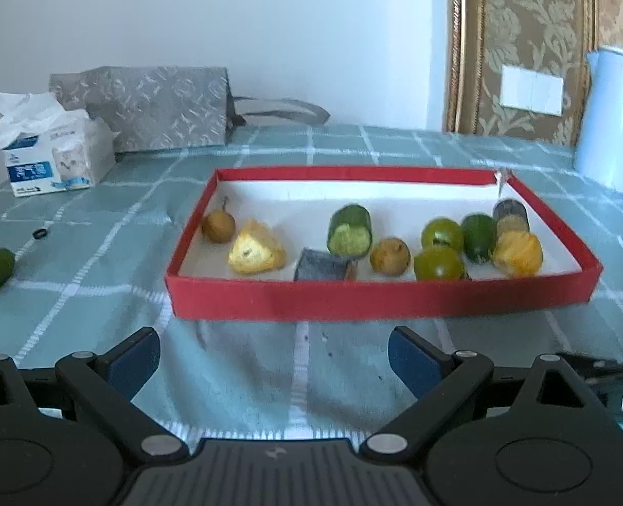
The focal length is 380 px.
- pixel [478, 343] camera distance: 223 millimeters
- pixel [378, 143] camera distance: 573 millimeters
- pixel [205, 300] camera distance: 223 millimeters
